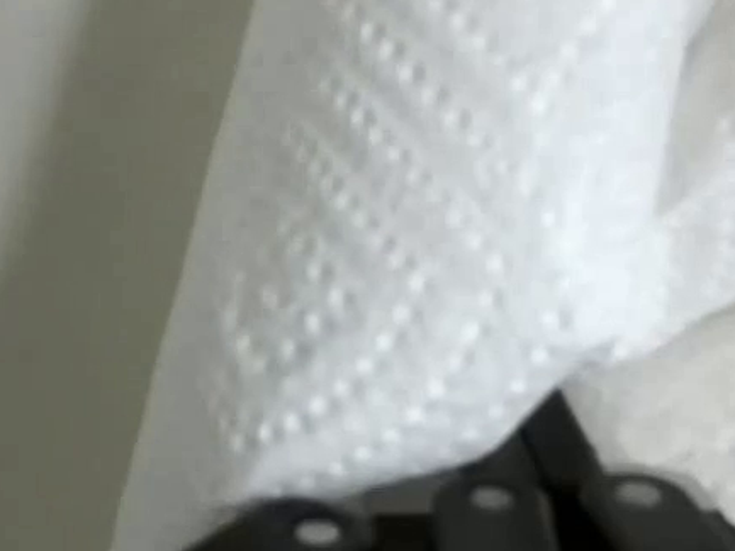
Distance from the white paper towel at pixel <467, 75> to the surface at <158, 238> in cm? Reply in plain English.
About 6.6 cm.
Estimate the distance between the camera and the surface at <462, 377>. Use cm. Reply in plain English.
I'd say 13.3 cm.
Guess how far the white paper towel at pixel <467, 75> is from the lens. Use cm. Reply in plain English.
Roughly 13.0 cm.
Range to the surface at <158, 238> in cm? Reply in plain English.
18.0 cm, roughly.
